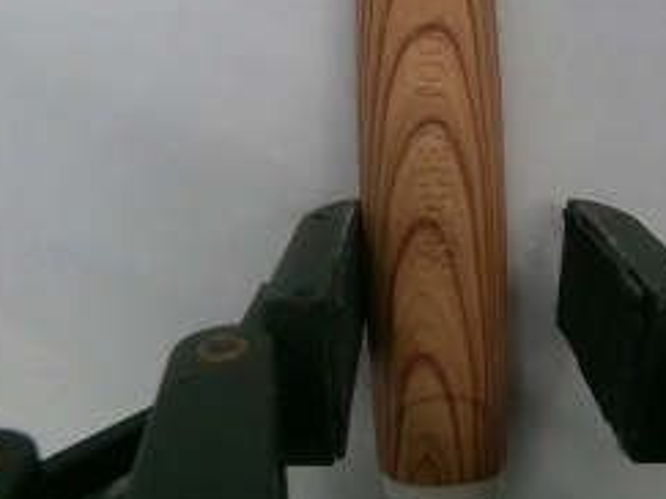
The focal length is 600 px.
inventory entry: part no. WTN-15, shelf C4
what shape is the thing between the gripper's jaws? it's long and straight with rounded sides, a bit like a rod.
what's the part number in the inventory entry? WTN-15
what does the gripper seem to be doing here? it looks like it's lining up to grasp the thing between its open jaws, or has just let go of it.
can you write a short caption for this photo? a robot gripper's dark jaws sit on either side of a wood-grain handle on a pale surface.
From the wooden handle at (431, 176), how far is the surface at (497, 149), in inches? 0.4 inches
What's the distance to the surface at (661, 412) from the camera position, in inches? 2.6 inches
